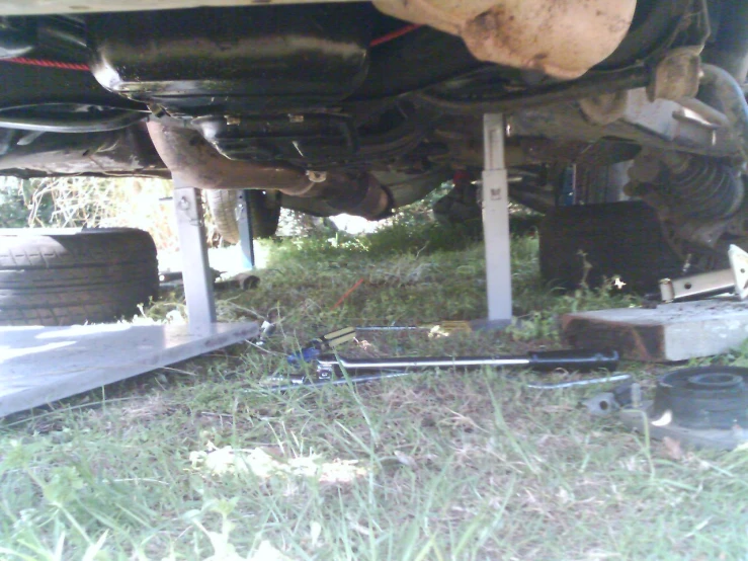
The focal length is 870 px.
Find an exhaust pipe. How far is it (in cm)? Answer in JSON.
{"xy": [263, 175], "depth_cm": 172.5}
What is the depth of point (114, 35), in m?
1.13
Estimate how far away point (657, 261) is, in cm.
193.1
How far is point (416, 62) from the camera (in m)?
1.28
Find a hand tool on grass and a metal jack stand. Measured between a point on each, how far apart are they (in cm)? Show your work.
Hand tool on grass: pixel (388, 366), depth ≈ 137.5 cm
Metal jack stand: pixel (495, 223), depth ≈ 160.6 cm
Difference across the image ≈ 31.6 cm
Depth difference = 160.6 − 137.5 = 23.1 cm
Total distance = √(difference across the image² + depth difference²) = √(31.6² + 23.1²) = 39.1 cm
